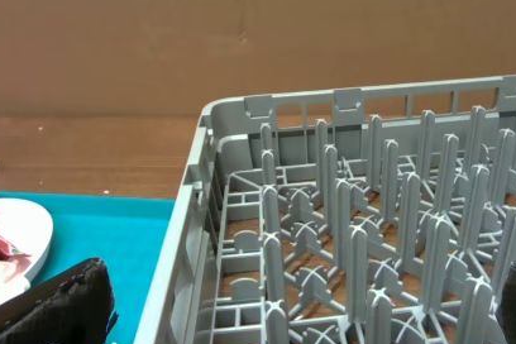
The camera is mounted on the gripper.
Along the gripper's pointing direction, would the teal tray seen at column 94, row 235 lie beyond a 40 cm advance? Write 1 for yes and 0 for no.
0
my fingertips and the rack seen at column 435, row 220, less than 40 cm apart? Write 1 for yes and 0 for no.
1
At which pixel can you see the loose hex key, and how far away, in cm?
I don't see any loose hex key in this image.
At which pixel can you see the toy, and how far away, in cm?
I don't see the toy anywhere in the frame.
